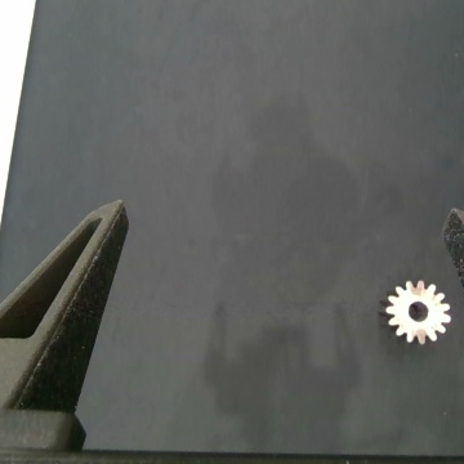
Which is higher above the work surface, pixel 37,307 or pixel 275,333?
Pixel 37,307.
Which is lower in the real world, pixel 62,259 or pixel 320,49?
Pixel 320,49.
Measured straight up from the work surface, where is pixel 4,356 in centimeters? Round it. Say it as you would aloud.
Thirty-two centimetres.
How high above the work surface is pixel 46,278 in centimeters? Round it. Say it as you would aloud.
Thirty centimetres.
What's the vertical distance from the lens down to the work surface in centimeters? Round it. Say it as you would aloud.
Thirty-nine centimetres.
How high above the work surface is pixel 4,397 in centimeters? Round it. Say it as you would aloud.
Thirty-three centimetres.
